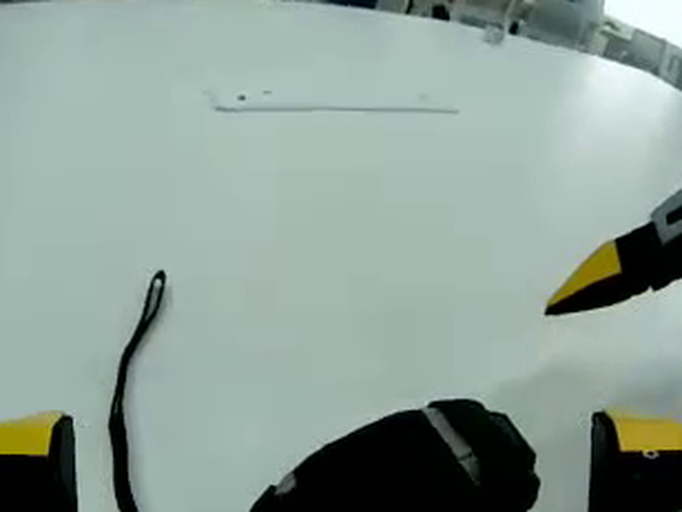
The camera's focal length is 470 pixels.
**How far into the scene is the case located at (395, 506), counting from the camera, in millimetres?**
104 mm

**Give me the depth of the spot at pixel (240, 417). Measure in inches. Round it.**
8 in

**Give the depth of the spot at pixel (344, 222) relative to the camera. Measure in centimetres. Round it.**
32 cm

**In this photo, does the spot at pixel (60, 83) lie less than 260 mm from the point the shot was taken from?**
No

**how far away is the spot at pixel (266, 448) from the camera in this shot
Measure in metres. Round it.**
0.19 m

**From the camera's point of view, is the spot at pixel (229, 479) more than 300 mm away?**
No

